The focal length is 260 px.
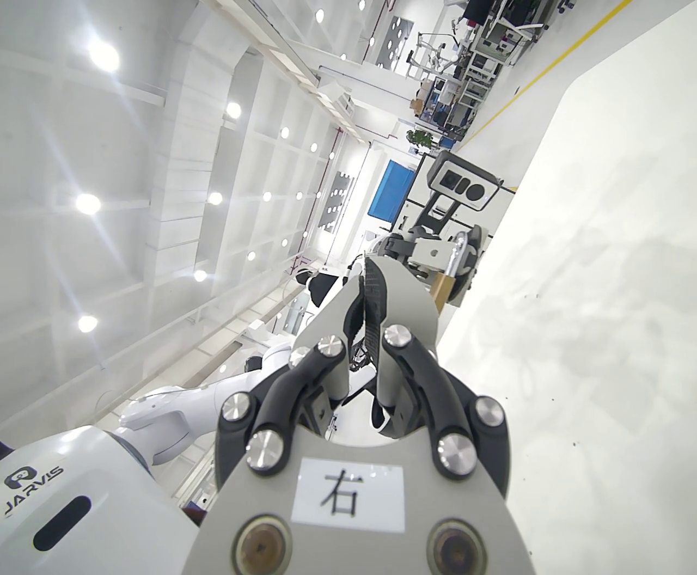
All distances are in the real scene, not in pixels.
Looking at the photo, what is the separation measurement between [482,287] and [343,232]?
5.97 meters

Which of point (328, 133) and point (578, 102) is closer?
point (578, 102)

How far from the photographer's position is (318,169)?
6283mm

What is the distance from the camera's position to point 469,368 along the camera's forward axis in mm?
417

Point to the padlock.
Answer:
(443, 286)

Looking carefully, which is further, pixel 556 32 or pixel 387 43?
pixel 387 43

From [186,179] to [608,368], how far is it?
427.0 centimetres

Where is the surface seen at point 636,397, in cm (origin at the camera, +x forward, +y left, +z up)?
(16.4, -19.0, -8.4)

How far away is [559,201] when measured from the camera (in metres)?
0.34

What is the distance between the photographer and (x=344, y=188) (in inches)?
248.01

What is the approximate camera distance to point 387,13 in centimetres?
500.4

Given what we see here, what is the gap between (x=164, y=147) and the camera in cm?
296.6

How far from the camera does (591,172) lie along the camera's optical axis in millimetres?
299

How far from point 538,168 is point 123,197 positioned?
389.2 cm

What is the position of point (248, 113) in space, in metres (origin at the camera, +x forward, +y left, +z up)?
(3.912, 1.662, 2.479)

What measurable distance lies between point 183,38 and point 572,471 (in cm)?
418.7

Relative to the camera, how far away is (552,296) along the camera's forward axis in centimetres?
29.1

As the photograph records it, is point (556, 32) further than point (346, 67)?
No
